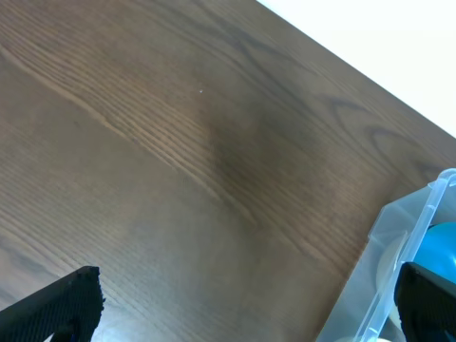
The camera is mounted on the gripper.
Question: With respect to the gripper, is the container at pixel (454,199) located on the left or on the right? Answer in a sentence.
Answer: Pretty sure it's right.

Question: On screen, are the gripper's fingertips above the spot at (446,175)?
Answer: No.

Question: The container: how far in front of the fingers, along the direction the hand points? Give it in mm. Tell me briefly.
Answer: Estimated 278 millimeters.

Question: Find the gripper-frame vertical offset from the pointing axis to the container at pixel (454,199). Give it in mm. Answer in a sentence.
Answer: The gripper should go 141 millimeters down.

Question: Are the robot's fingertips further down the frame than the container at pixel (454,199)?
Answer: Yes.

